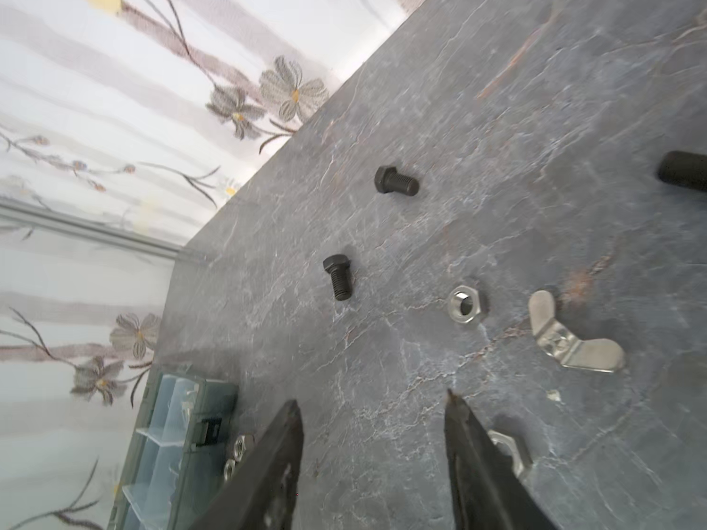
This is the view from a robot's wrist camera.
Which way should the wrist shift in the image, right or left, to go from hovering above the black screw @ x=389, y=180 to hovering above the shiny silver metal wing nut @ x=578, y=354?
right
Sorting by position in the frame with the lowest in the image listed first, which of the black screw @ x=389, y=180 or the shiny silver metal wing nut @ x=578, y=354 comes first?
the shiny silver metal wing nut
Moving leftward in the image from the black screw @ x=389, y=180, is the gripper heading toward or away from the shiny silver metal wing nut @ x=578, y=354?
away from
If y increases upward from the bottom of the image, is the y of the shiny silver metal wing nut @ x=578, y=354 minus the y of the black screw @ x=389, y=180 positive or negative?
negative
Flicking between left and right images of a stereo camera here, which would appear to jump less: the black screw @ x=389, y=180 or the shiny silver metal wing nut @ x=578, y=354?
the black screw
